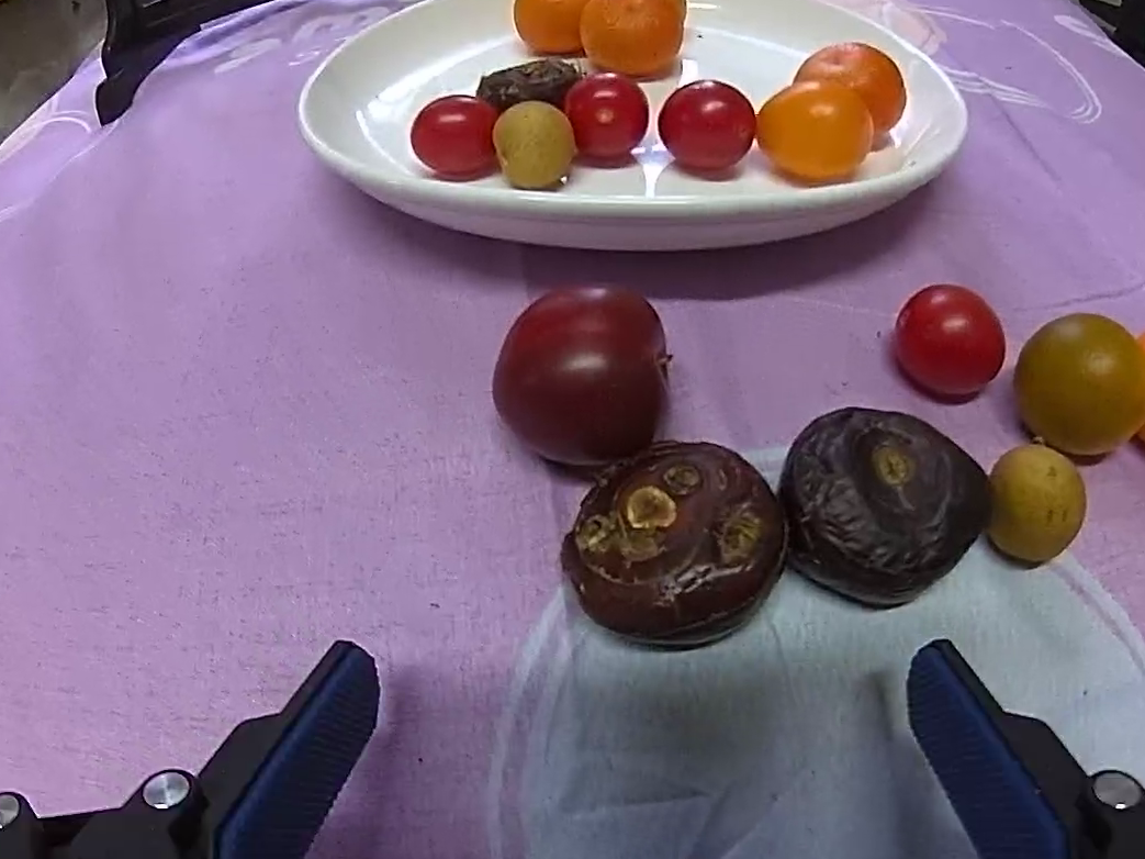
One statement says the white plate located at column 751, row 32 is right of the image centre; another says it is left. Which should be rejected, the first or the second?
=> the second
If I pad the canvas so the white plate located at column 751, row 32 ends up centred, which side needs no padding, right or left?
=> left
